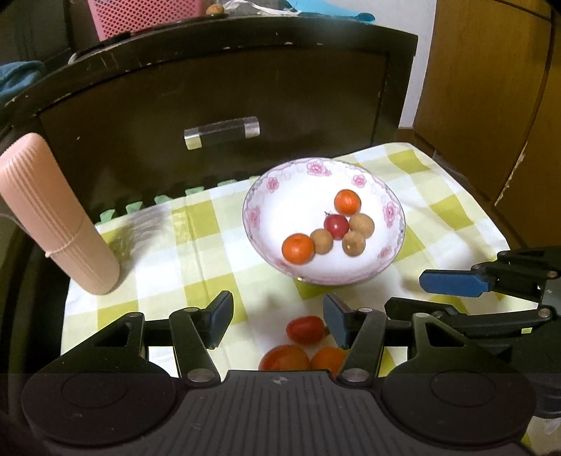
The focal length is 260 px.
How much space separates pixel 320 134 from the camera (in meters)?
0.345

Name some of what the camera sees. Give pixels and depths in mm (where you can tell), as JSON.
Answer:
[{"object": "white flowered plate", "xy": [393, 214], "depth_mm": 287}, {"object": "wooden cabinet", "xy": [491, 88]}, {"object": "red cherry tomato", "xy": [336, 226], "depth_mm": 278}, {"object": "clear handle", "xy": [221, 133]}, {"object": "orange fruit", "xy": [328, 360], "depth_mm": 194}, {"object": "pink ribbed cylinder", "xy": [53, 218]}]

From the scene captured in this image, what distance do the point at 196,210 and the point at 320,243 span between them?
16.6 centimetres

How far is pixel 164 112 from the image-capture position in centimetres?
25.6

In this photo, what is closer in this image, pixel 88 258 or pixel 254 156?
pixel 88 258

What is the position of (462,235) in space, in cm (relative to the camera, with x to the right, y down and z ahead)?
(24.3, -0.2, 28.8)

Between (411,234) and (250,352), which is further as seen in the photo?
(411,234)

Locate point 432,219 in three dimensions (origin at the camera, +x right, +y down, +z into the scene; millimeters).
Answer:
(206, -24, 311)

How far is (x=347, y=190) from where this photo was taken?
0.301m

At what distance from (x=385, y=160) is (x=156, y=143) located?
0.331 m

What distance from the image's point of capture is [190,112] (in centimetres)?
26.8

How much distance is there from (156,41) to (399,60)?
0.305 meters

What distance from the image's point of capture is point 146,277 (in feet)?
0.868

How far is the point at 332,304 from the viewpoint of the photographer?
13.2cm

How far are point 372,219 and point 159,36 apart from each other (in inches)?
12.05

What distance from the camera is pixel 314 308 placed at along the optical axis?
0.823 feet

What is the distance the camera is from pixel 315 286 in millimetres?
266

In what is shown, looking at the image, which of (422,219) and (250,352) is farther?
(422,219)
